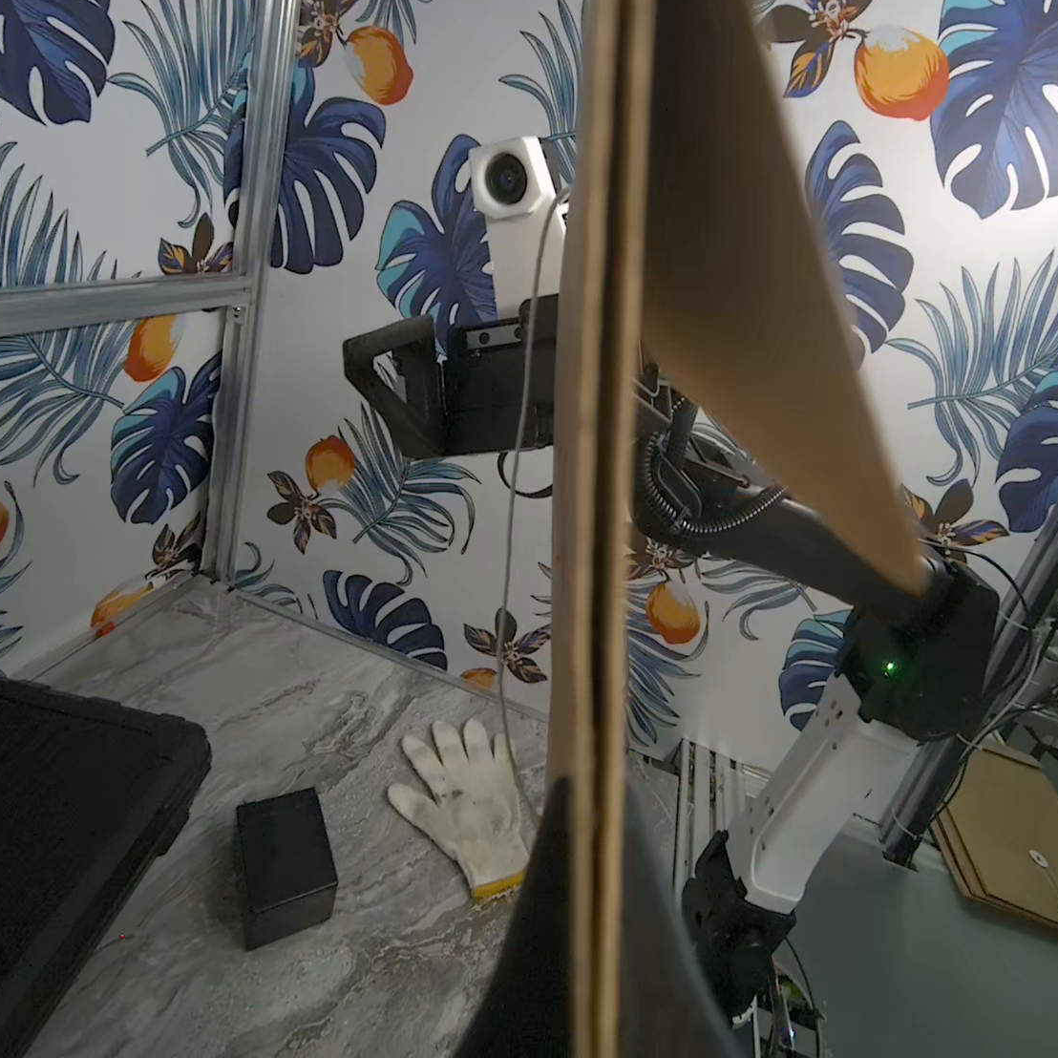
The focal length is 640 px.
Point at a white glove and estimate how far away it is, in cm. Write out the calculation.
Location: (471, 816)
Opposite edges: (435, 722), (479, 900)
Apparent size = sqrt((479 - 435)^2 + (900 - 722)^2) = 183 px
Actual size: about 20.5 cm
Depth = focal length * actual size / apparent size = 640 * 20.5 / 183 = 71.7 cm
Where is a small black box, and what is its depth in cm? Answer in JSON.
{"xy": [280, 833], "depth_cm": 58.1}
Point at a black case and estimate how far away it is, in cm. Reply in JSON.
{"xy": [75, 777], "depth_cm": 53.4}
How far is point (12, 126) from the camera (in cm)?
52.6
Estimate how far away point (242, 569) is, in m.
0.977
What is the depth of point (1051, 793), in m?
1.037
